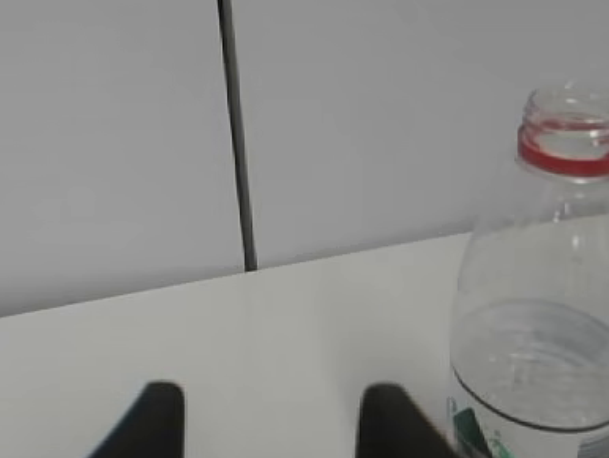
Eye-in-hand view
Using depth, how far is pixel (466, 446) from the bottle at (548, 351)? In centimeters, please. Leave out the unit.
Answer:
6
